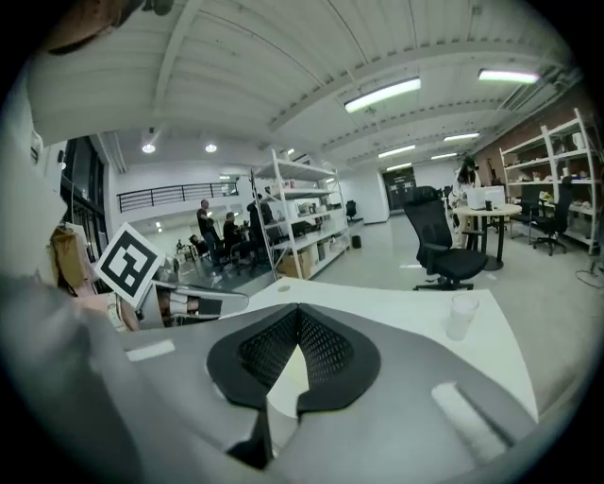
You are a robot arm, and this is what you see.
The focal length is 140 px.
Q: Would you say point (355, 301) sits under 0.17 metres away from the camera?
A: Nope.
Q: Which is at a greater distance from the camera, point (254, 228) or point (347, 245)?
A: Point (347, 245).
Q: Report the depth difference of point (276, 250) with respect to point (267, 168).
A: Approx. 0.37 metres.
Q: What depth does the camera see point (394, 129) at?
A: Approx. 2.73 metres.
